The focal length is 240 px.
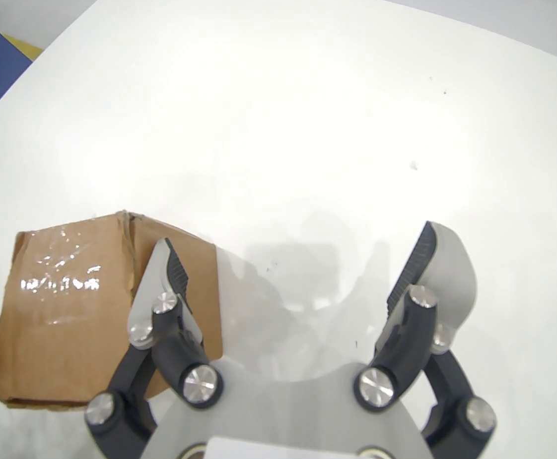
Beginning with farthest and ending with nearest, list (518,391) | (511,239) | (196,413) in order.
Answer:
(511,239)
(518,391)
(196,413)

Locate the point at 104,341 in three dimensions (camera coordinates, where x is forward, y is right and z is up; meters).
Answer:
(0.087, -0.064, -0.042)

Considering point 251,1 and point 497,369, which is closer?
point 497,369

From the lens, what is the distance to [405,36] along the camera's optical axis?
0.720ft

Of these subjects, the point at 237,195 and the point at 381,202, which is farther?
the point at 237,195

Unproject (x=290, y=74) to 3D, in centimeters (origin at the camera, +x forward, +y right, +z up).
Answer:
(22.7, 1.4, 15.2)

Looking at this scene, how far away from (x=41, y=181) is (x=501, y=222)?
1.357 ft

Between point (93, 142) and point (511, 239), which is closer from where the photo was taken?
point (511, 239)

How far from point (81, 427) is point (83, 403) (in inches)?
5.21

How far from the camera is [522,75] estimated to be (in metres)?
0.189

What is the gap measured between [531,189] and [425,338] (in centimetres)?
18.5

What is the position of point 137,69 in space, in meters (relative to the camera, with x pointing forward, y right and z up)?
(0.264, -0.161, 0.185)

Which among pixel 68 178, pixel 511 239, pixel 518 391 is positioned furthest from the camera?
pixel 68 178

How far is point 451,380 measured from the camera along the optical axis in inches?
2.78

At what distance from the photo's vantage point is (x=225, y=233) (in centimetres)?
18.9

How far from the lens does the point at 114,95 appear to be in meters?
0.257

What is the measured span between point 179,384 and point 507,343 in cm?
18.9

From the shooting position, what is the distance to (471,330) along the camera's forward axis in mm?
145

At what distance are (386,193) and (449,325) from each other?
0.122 m

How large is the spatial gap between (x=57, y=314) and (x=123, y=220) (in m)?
0.046

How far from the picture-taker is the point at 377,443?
4.8 cm

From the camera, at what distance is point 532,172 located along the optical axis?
16.5cm

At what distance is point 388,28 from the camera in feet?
0.740
